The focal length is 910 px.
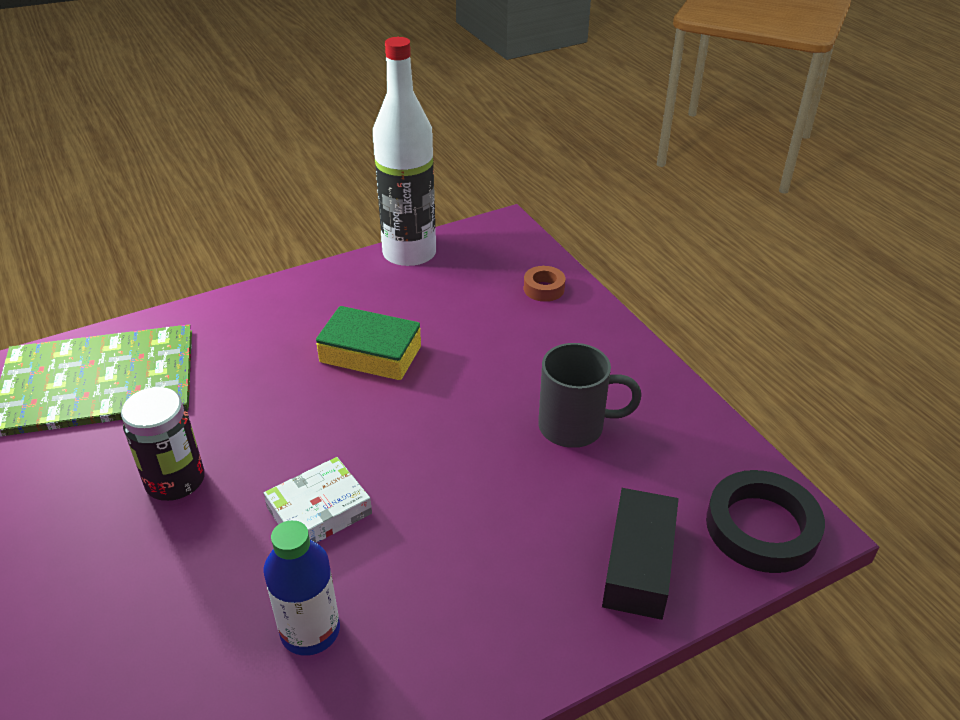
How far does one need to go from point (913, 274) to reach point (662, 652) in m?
1.953

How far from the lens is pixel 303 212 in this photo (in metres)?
2.651

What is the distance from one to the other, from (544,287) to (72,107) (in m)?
2.580

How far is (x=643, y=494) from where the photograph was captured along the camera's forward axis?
90.6 centimetres

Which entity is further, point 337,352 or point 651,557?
point 337,352

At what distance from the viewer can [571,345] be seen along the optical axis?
100.1 centimetres

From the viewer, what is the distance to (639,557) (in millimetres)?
848

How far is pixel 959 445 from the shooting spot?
1.960 meters

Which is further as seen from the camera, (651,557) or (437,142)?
(437,142)

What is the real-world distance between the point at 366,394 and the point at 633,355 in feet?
1.082

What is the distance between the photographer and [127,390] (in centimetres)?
105.8

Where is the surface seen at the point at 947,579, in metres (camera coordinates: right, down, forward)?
(0.871, 0.409, 1.701)

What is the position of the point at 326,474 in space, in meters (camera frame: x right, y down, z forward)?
(-0.158, 0.118, 0.942)

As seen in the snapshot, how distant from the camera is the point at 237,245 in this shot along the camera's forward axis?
8.275 ft

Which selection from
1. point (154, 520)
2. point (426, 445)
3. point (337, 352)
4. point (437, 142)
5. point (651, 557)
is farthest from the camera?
point (437, 142)

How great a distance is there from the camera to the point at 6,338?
2.218 m

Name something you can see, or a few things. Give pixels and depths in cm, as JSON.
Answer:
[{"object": "mug", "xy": [578, 405], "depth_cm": 96.4}, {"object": "sponge", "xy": [369, 342], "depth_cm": 108.3}]

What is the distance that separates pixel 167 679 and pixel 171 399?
263mm
